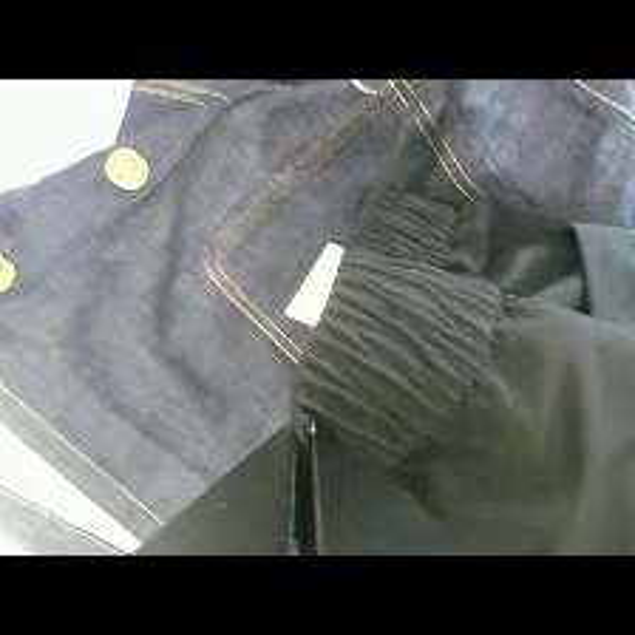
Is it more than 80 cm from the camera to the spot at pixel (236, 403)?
No
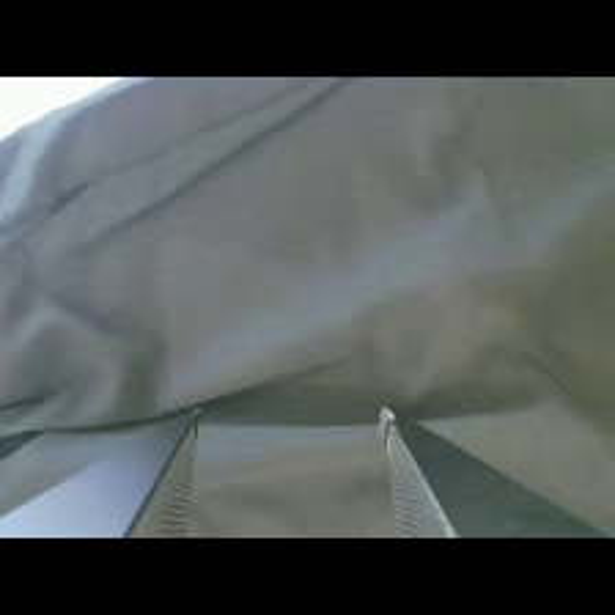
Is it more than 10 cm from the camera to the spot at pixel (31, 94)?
Yes
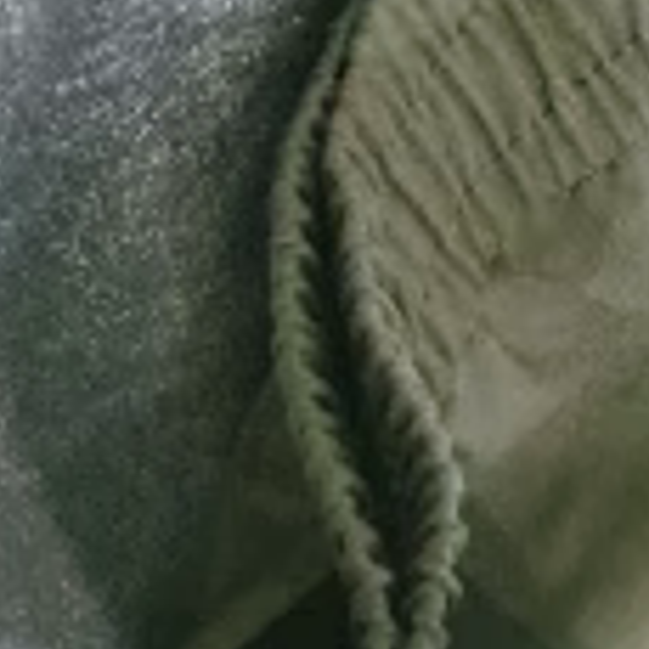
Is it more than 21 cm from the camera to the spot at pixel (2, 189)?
No
